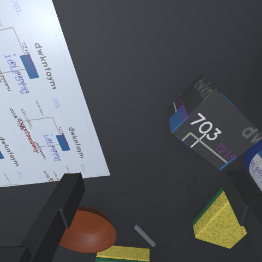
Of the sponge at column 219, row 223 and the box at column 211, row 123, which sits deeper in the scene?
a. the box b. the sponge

b

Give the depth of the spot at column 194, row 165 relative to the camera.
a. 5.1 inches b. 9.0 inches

b

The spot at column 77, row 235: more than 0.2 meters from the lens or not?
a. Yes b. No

a

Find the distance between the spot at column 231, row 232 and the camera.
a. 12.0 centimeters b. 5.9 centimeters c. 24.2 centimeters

c

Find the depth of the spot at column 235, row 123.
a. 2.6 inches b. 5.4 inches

b

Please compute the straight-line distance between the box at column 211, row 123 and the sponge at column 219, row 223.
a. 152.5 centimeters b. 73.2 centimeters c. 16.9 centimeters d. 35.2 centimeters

c

